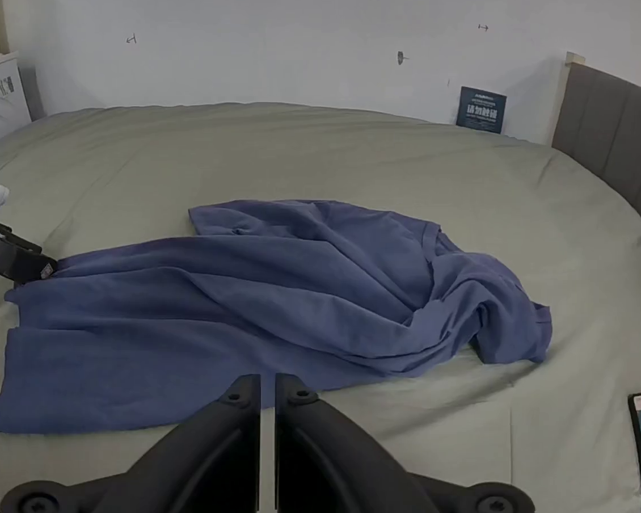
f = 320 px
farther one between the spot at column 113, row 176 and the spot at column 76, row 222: the spot at column 113, row 176
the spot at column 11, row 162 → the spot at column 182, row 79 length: 0.670 m
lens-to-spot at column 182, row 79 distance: 0.986 m
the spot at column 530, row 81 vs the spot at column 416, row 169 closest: the spot at column 416, row 169
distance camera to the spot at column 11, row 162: 0.577 m
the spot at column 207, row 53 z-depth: 0.925 m
